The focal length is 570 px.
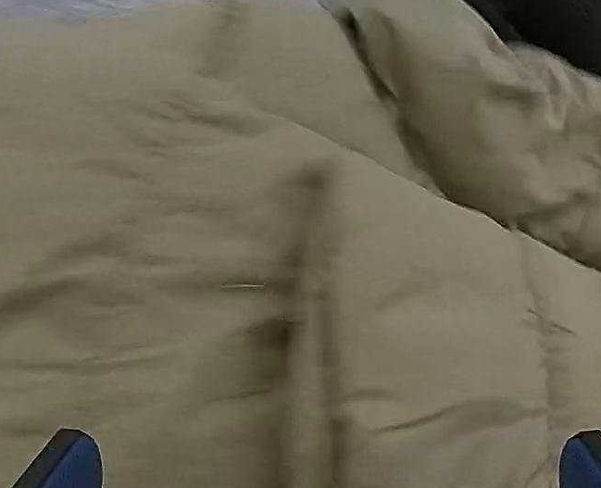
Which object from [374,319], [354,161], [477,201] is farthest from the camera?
[477,201]

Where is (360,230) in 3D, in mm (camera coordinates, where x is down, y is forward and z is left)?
(-5, 193, -20)

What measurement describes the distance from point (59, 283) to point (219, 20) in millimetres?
131

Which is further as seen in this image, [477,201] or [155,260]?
[477,201]

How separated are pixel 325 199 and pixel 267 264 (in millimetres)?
33

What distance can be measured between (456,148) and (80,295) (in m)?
0.167

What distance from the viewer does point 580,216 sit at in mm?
266

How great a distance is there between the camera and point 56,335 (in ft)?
0.481

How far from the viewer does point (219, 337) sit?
166 millimetres

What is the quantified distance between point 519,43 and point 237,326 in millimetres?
289

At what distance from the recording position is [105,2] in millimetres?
246

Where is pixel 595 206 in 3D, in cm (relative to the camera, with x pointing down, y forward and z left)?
(-2.1, 27.1, -15.4)

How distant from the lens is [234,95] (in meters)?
0.199

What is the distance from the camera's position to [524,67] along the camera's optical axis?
286 mm

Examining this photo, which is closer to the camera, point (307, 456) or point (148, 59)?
point (307, 456)

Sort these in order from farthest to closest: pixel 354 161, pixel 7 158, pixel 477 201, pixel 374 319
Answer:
pixel 477 201 > pixel 354 161 > pixel 374 319 > pixel 7 158

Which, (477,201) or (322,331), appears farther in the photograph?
(477,201)

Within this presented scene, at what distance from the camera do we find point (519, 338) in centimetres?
20.0

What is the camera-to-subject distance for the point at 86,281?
0.155 metres

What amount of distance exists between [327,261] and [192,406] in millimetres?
64

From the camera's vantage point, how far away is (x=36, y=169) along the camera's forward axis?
15.7 centimetres

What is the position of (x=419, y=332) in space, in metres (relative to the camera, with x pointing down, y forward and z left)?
(0.029, 0.184, -0.039)

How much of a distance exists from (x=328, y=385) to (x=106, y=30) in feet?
0.519
